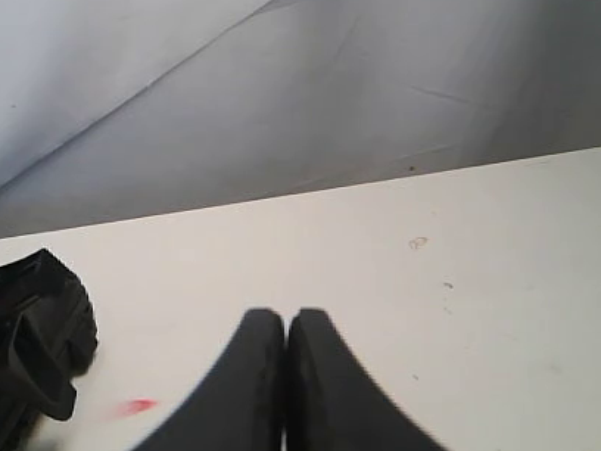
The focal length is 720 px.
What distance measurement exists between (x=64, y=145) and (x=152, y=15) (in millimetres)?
220

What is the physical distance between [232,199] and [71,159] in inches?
8.90

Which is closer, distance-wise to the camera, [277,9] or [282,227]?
[282,227]

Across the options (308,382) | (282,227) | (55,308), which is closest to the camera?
(308,382)

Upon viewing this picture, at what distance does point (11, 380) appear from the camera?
0.394m

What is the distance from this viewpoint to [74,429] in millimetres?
455

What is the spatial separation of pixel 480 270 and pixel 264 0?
0.499 meters

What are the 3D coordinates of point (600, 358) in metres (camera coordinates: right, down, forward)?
(0.173, 0.077, 0.433)

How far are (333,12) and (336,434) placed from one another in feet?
2.836

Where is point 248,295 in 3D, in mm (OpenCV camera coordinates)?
(-40, 54, 561)

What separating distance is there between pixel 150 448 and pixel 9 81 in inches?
37.46

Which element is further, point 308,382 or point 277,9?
point 277,9

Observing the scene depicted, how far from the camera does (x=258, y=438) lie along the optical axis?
77 mm

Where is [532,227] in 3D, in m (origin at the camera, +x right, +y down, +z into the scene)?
(0.181, 0.001, 0.577)

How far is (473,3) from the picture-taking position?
0.886 m

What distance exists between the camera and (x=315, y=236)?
62.7 cm

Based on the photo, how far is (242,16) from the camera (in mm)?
894

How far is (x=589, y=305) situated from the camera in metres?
0.477

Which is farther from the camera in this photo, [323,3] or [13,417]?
[323,3]

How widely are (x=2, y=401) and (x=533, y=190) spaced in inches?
17.57

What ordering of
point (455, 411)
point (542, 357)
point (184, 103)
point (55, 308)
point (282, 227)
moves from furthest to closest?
point (184, 103) > point (282, 227) > point (55, 308) > point (542, 357) > point (455, 411)

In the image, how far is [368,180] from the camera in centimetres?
99.9

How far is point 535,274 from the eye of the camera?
1.697 feet
